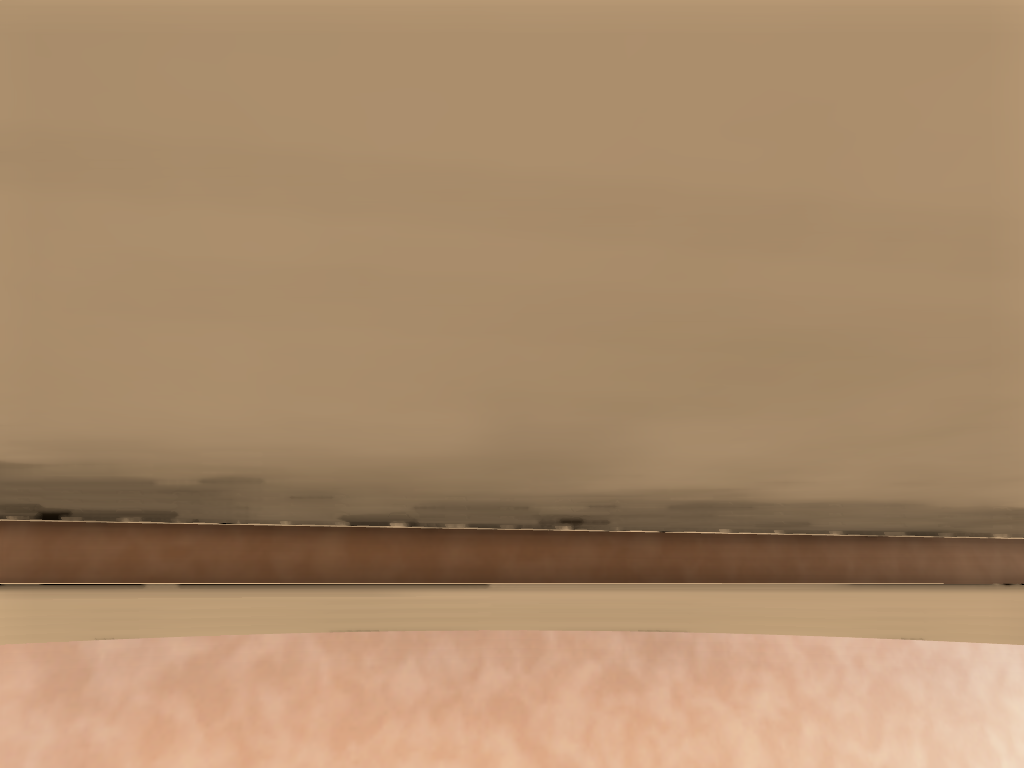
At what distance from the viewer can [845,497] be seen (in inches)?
21.34

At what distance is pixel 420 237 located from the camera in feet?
0.443

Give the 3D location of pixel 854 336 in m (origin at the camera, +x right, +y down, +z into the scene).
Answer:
(0.116, -0.016, 0.189)

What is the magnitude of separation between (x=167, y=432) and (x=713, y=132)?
316mm

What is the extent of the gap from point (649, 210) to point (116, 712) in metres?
0.875

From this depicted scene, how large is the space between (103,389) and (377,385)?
0.391ft

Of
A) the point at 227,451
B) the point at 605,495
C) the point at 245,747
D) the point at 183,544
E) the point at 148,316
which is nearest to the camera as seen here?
the point at 148,316

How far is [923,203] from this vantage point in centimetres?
12.3

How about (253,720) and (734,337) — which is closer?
(734,337)

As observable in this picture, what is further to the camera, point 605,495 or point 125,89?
point 605,495

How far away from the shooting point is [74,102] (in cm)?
9.7

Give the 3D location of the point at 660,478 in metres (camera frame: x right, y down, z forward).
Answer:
(0.118, 0.075, 0.445)

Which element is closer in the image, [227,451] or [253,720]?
[227,451]

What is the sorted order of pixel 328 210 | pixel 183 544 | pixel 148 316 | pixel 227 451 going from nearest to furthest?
1. pixel 328 210
2. pixel 148 316
3. pixel 227 451
4. pixel 183 544

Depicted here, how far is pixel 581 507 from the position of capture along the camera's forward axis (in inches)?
24.17

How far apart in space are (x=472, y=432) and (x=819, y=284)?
7.67 inches

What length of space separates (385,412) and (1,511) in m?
0.664

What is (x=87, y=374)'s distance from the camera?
22.4 centimetres

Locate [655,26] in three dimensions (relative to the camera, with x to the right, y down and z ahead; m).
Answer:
(0.021, -0.054, 0.084)

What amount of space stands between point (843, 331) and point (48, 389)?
31.5cm

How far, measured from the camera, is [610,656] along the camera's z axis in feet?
2.667

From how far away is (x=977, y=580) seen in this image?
38.11 inches

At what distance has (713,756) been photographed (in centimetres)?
79.5
